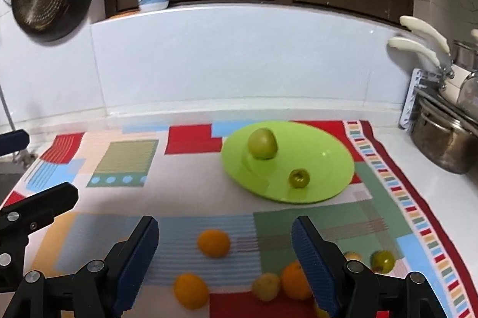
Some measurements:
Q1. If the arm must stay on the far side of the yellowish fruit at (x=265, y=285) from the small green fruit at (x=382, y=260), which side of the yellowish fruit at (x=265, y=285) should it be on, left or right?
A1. Left.

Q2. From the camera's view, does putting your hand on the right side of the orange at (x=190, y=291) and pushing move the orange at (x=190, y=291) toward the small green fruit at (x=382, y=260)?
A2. No.

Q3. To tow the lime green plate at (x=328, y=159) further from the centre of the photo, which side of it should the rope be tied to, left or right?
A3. Right.

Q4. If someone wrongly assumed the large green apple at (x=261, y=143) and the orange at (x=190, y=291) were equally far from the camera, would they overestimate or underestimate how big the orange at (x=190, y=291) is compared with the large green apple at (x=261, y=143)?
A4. Overestimate.

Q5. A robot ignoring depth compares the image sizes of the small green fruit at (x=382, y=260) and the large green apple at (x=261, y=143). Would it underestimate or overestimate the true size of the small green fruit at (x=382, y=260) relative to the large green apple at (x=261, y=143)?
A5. Overestimate.

